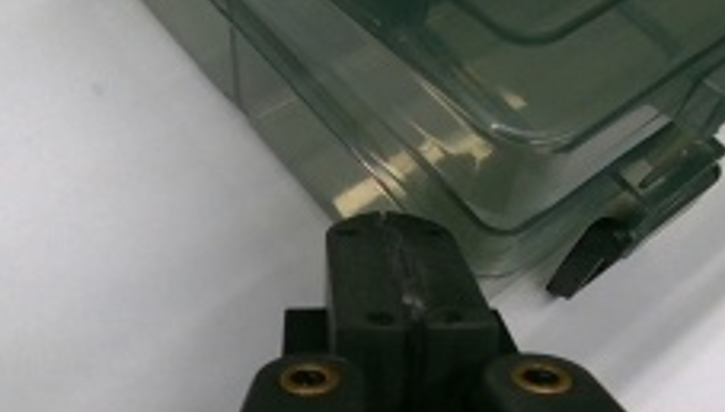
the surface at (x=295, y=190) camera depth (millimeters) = 141
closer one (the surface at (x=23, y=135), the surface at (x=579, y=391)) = surface at (x=579, y=391)
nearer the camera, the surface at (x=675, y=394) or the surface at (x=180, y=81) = surface at (x=675, y=394)
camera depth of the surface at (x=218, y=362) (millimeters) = 121
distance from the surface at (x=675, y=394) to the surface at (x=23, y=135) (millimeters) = 138
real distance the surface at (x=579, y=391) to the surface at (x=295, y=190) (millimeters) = 82
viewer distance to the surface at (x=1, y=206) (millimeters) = 133
